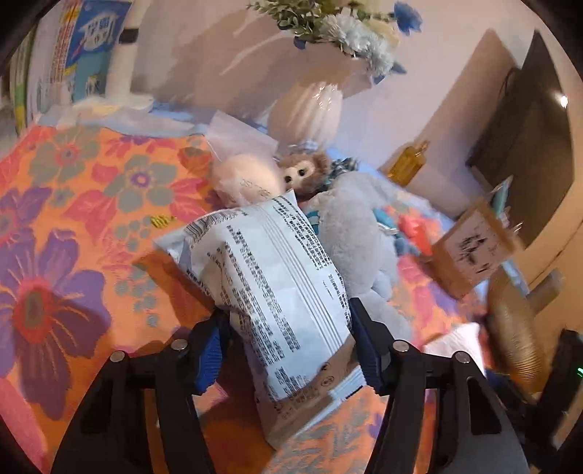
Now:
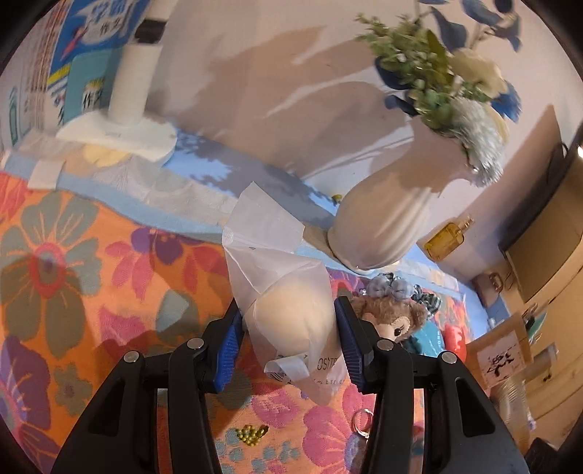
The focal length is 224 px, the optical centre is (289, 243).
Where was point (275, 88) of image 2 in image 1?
[221, 57]
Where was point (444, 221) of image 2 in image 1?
[400, 147]
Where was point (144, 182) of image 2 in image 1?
[132, 118]
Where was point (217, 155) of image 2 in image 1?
[185, 109]
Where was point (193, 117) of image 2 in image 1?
[167, 89]
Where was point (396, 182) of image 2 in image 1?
[298, 84]
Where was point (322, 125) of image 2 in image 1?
[261, 75]
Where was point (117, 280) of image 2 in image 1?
[109, 152]
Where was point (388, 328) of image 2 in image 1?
[292, 169]
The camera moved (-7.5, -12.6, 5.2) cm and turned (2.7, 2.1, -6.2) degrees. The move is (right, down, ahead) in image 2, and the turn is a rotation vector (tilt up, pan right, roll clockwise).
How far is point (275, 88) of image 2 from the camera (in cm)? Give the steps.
In image 1: (221, 57)
Lens distortion: too large to triangulate
Depth by eye ≈ 23.4 cm
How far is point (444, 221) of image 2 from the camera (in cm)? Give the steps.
In image 1: (400, 147)
Lens distortion: too large to triangulate
Depth by eye ≈ 40.1 cm
